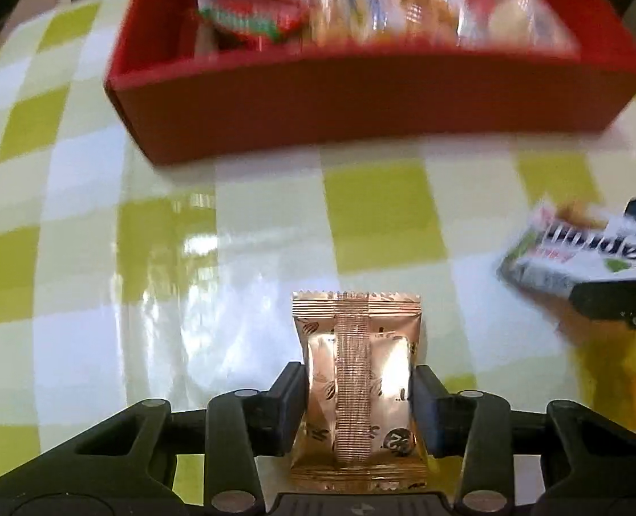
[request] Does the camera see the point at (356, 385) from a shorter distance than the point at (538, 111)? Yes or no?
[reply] Yes
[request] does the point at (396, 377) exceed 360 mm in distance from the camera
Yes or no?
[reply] No
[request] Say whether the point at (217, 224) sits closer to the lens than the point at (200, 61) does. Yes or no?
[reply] No
